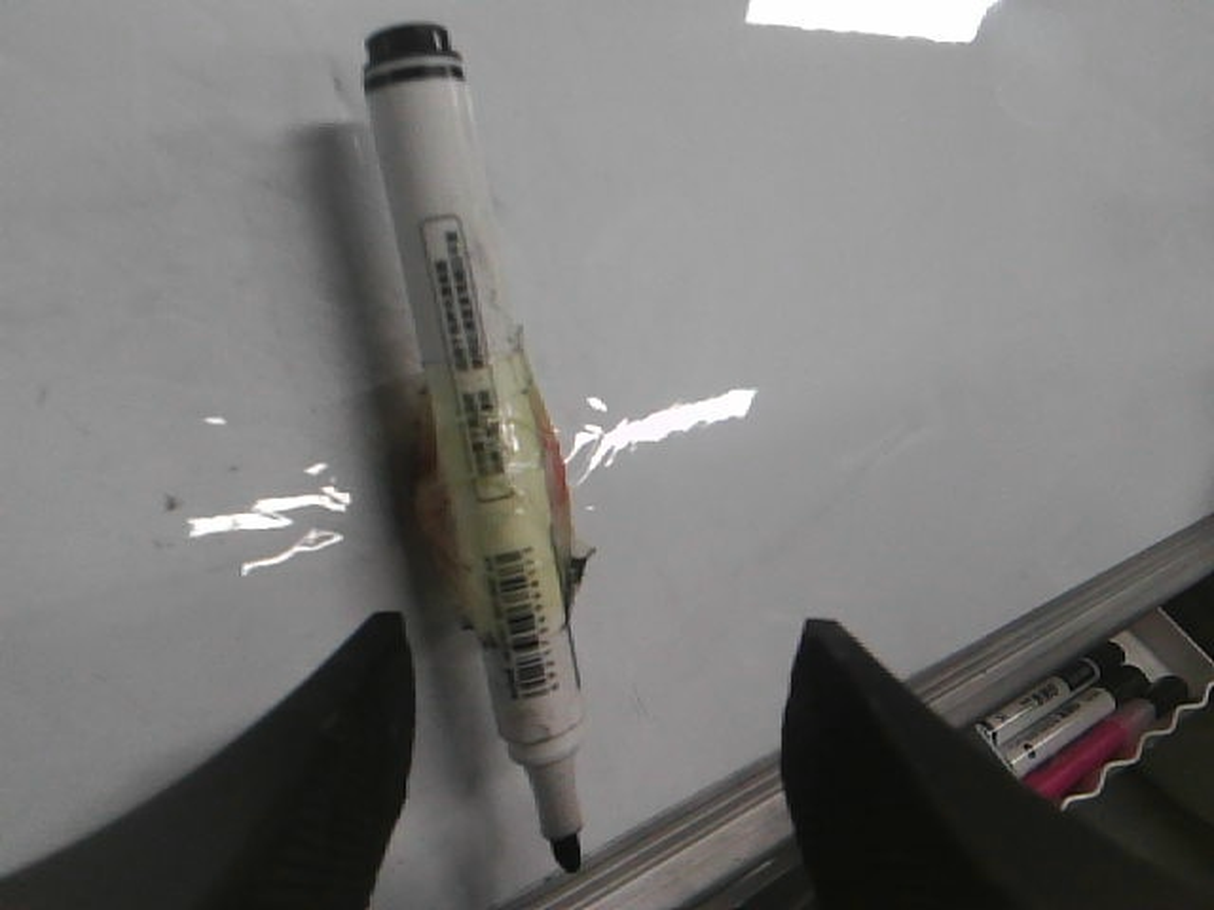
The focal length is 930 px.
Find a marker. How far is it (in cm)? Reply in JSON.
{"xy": [496, 440], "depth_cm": 13.4}
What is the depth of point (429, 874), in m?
0.154
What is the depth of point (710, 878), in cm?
18.0
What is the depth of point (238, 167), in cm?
13.0
